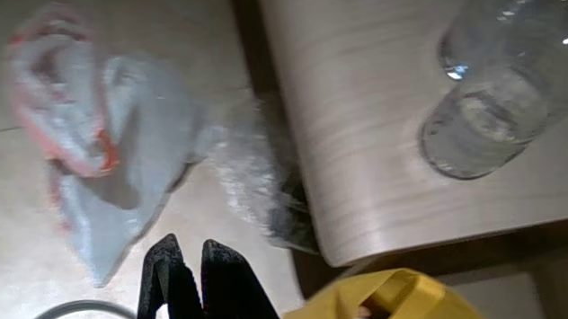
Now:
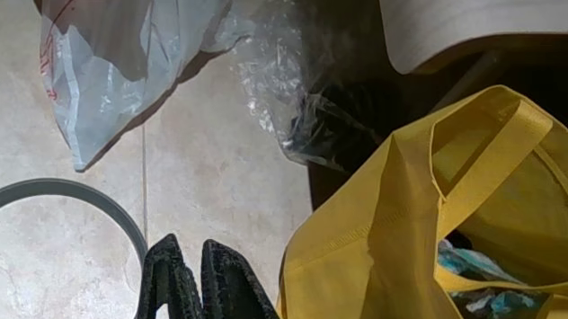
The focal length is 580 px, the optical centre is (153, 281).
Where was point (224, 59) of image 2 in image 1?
[205, 164]
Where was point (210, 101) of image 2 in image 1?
[198, 204]
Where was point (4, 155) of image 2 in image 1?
[36, 283]
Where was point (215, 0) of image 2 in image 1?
[188, 134]
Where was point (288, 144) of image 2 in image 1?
[269, 233]
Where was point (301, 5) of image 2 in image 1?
[263, 111]
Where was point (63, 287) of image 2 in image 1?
out of view
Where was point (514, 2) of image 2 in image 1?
[398, 222]
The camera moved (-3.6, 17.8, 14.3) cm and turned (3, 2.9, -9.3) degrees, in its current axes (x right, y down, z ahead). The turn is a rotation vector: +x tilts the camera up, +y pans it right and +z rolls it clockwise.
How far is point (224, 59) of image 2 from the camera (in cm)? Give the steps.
In image 1: (205, 164)
Lens distortion: small
Without the rotation = (205, 164) rotated by (-3, -2.9, 9.3) degrees = (191, 203)
Shift in y = 203 - 59 = 144 px
Pixels from centre = 203 - 281 = -78 px
Depth = (focal length · move down - pixels from centre · move ahead) / shift = (580 · 17.8 - (-78) · 14.3) / 144 = (10324 - (-1115.4)) / 144 = 11439.4 / 144 = 79.4 cm
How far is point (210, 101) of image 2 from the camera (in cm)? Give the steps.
In image 1: (198, 204)
Lens distortion: small
Without the rotation = (198, 204) rotated by (-3, -2.9, 9.3) degrees = (178, 241)
Shift in y = 241 - 101 = 140 px
Pixels from centre = 241 - 281 = -40 px
Depth = (focal length · move down - pixels from centre · move ahead) / shift = (580 · 17.8 - (-40) · 14.3) / 140 = (10324 - (-572)) / 140 = 10896 / 140 = 77.8 cm
